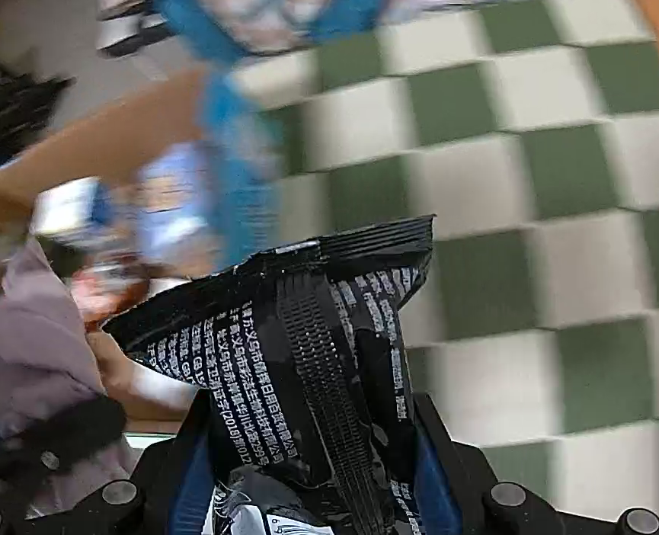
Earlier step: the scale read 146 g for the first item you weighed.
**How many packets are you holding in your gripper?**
Just one

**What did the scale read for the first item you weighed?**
The scale read 146 g.

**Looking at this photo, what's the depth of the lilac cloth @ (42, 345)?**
0.150 m

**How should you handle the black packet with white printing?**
Hold it gently but firmly so that the wrapper doesn't tear or slip.

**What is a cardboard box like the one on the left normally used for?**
Storing or carrying things

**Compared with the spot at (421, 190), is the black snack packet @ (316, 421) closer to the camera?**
Yes

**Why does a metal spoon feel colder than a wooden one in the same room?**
Metal conducts heat away from your skin faster than wood does.

